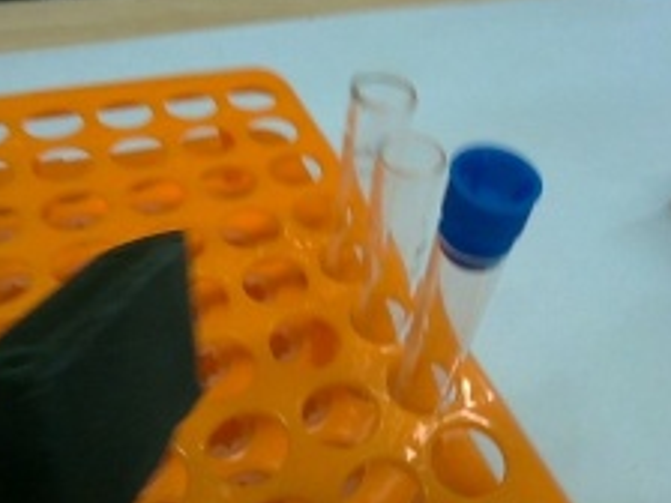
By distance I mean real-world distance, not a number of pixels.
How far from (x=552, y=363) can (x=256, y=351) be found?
118 mm

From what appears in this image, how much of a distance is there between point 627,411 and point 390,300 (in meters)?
0.11

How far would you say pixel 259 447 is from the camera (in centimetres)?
15.1

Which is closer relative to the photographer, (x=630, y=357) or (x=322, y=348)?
(x=322, y=348)

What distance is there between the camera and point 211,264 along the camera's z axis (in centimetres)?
18.5

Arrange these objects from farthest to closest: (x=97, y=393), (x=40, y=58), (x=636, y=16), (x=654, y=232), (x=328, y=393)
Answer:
1. (x=636, y=16)
2. (x=40, y=58)
3. (x=654, y=232)
4. (x=328, y=393)
5. (x=97, y=393)

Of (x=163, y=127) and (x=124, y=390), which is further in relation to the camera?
(x=163, y=127)

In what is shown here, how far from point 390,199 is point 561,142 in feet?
0.71

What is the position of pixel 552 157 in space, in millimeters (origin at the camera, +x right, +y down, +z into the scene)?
(110, -48, 318)

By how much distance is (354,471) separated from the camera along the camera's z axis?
0.481ft

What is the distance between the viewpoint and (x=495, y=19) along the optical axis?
0.42m

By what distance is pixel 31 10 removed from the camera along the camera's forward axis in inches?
15.93

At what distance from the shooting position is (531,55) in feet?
1.28

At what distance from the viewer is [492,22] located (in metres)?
0.42

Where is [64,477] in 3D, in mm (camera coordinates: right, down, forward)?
(-26, 22, 65)

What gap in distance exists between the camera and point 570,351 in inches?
9.16

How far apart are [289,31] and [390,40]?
2.37 inches

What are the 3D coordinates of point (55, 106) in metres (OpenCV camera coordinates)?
(-0.094, -0.049, 0.230)

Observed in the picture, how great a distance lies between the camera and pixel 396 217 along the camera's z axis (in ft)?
0.49

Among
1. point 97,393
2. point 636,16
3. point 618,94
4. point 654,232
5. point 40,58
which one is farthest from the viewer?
point 636,16

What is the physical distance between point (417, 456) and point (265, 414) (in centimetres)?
3.7

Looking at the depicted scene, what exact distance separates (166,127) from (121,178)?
0.03 metres

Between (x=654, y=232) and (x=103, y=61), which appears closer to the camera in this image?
(x=654, y=232)
